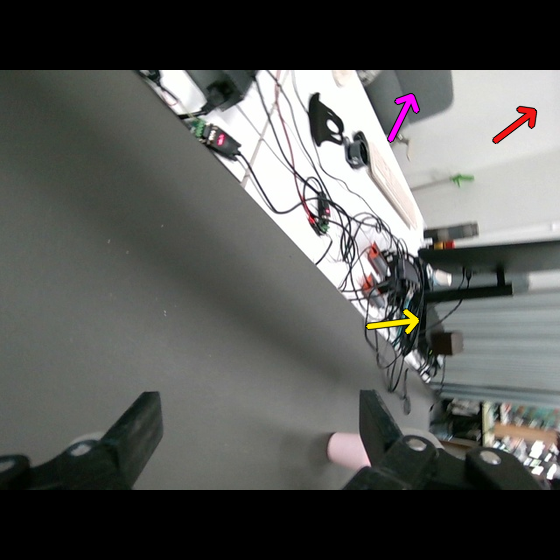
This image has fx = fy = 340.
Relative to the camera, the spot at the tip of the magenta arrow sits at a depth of 181.7 centimetres.
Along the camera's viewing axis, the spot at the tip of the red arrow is 197.8 centimetres out.
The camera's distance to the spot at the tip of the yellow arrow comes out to 105.4 centimetres.
